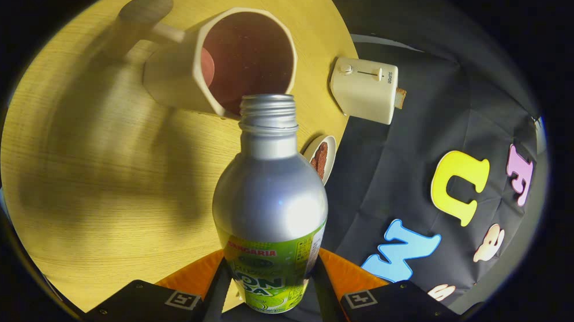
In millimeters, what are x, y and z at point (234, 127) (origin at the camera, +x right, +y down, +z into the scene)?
(-75, -58, 263)

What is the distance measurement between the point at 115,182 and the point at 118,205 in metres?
0.033

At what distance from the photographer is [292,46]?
0.404ft

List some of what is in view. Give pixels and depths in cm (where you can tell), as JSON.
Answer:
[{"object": "table", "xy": [90, 191]}, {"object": "cup", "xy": [223, 61], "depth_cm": 16.9}, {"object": "small round coaster", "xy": [321, 157], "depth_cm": 52.8}, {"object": "bottle", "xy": [269, 208], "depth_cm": 7.9}]

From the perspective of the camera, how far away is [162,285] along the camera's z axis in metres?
0.066

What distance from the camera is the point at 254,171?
3.30 inches

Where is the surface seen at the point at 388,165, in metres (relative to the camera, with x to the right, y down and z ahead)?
(0.405, 0.013, 0.676)

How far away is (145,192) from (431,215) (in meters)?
0.882

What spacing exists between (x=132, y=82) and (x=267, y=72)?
5.55 inches

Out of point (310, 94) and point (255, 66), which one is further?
point (310, 94)

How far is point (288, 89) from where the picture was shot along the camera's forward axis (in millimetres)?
138

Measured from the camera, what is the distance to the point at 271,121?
0.271ft

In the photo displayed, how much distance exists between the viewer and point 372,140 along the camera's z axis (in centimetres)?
71.2

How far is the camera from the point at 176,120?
0.187 meters

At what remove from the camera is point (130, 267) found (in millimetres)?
146

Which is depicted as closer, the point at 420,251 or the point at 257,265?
the point at 257,265

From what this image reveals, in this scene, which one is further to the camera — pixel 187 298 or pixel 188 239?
pixel 188 239

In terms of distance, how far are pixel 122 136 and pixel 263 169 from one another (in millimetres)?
169
